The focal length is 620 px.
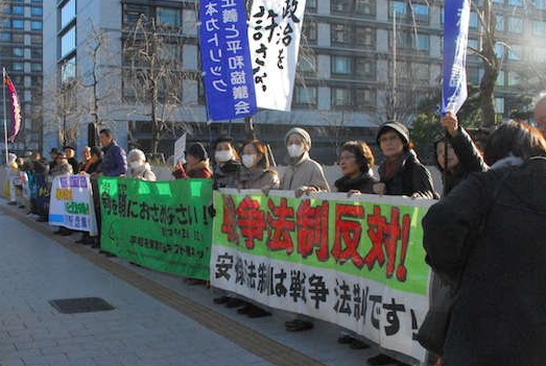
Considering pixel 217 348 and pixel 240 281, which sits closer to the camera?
pixel 217 348

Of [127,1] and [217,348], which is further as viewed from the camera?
[127,1]

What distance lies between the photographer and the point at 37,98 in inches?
1981

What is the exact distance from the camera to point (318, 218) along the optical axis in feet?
19.2

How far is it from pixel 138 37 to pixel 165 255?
34349mm

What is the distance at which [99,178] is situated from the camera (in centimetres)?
1086

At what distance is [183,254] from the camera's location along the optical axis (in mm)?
8422

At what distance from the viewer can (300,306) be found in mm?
6027

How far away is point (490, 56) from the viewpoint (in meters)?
13.2

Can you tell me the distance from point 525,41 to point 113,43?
29.7 metres

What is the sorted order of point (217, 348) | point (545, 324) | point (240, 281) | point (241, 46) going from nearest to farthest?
point (545, 324)
point (217, 348)
point (240, 281)
point (241, 46)

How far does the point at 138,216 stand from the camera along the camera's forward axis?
9655mm

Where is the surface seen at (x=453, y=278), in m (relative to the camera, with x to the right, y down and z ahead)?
(0.78, 0.42, 2.79)

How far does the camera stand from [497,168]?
9.05 ft

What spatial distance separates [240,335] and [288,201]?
1.39 metres

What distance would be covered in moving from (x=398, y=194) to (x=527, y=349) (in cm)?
294

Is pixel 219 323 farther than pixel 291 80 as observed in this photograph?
No

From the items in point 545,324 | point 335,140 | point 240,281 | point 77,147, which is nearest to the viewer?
point 545,324

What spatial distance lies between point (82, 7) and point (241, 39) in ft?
154

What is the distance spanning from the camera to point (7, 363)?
4.96 meters

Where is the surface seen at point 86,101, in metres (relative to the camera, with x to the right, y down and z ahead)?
(-12.04, -5.26, 39.14)

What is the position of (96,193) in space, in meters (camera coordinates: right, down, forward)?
(-3.41, 0.20, 11.76)

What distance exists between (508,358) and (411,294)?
222cm
